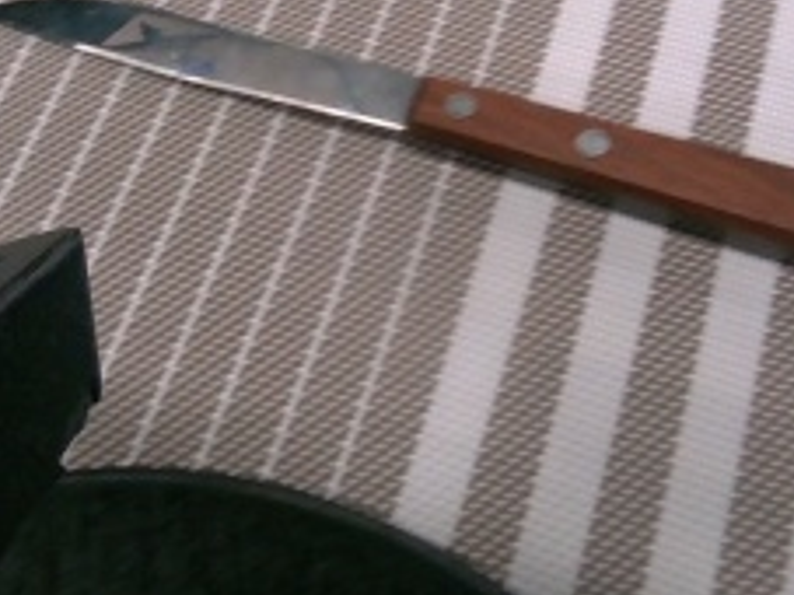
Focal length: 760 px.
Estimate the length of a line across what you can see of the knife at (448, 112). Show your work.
Physical size ≈ 1.3 cm
Endpoints: (441, 141), (457, 80)
Size in pixels = √((457 - 441)² + (141 - 80)²) = 63 px
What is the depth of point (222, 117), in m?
0.17
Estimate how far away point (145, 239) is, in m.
0.16
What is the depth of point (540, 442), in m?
0.14
